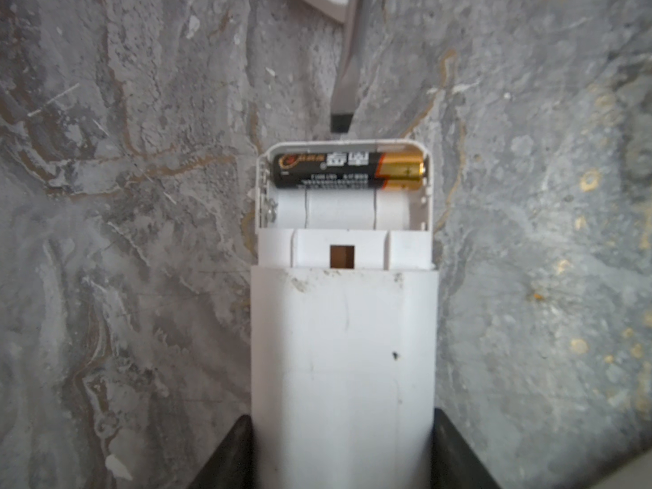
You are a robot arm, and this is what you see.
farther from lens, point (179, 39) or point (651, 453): point (179, 39)
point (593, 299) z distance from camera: 8 cm
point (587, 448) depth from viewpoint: 8 cm
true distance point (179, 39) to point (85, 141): 5 cm
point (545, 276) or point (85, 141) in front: point (545, 276)
